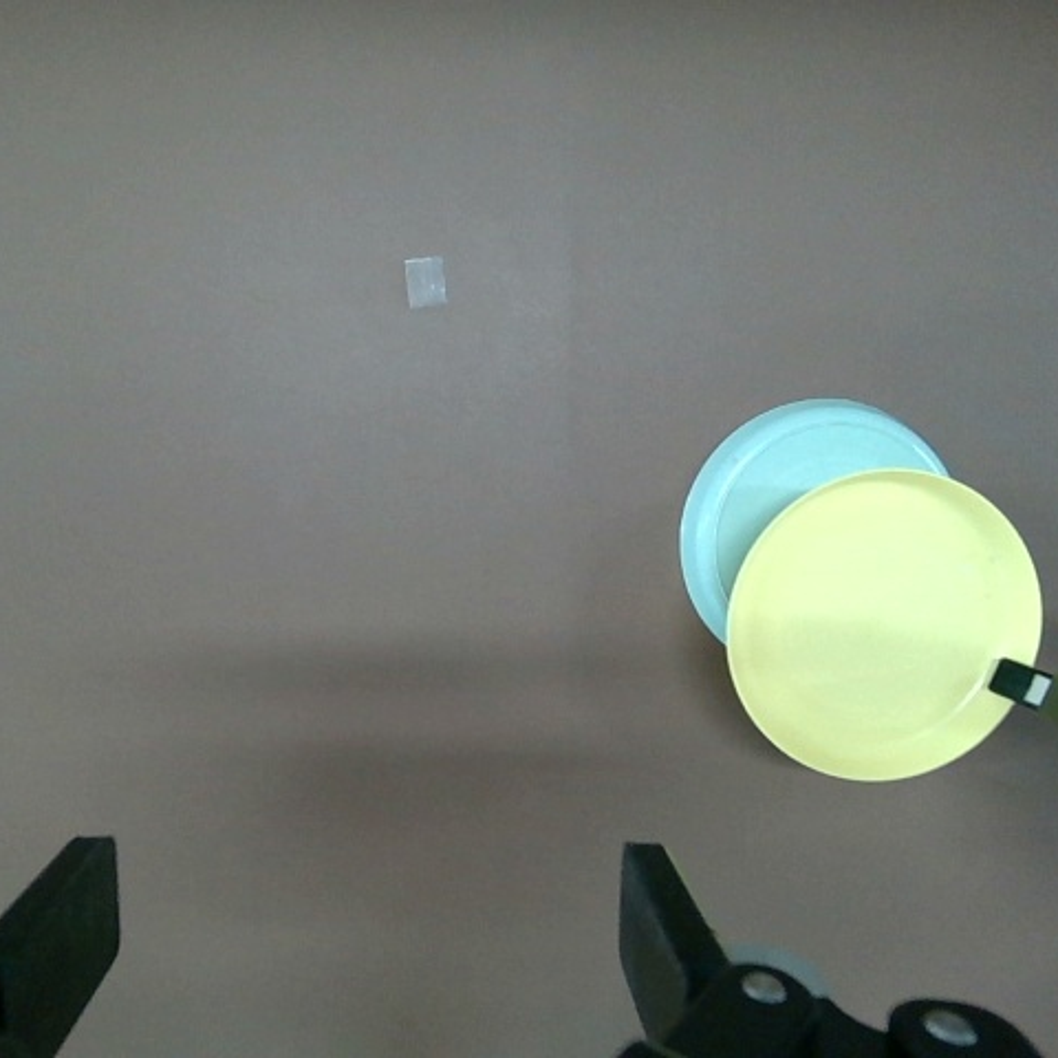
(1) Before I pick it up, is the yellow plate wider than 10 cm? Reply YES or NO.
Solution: YES
